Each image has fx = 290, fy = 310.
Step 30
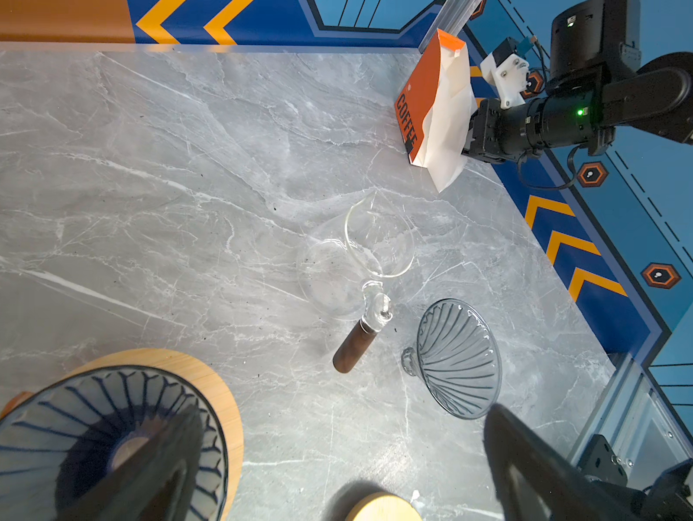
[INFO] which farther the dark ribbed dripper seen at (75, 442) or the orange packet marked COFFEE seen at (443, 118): orange packet marked COFFEE
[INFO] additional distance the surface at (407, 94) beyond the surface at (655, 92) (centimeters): 23.8
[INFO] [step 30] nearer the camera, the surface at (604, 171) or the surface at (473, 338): surface at (473, 338)
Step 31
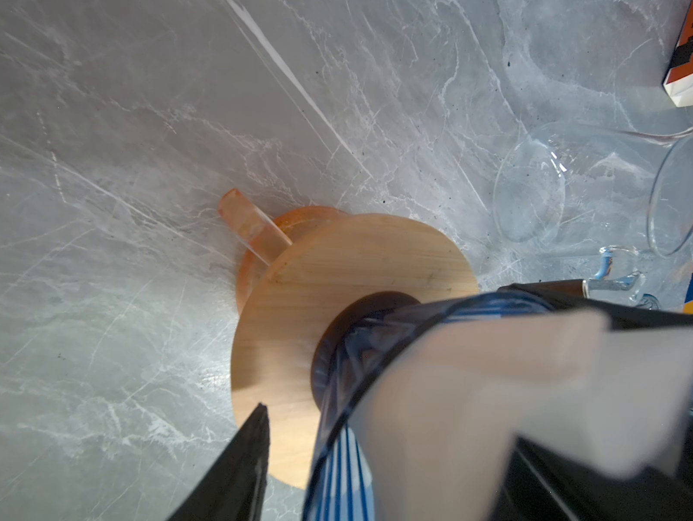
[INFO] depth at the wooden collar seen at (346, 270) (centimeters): 11.2
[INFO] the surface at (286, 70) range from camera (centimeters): 17.9
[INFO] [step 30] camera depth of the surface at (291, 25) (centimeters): 47.3
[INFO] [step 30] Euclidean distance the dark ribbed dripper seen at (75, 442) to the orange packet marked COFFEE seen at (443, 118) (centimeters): 50.9
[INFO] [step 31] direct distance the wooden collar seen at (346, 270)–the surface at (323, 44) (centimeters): 15.1
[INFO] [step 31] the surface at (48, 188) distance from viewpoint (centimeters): 14.8
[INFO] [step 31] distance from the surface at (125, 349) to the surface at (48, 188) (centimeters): 9.1
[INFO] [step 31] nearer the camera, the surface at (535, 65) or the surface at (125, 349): surface at (125, 349)
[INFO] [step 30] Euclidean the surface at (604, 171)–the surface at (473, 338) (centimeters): 43.3
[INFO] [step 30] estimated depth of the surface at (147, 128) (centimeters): 33.0
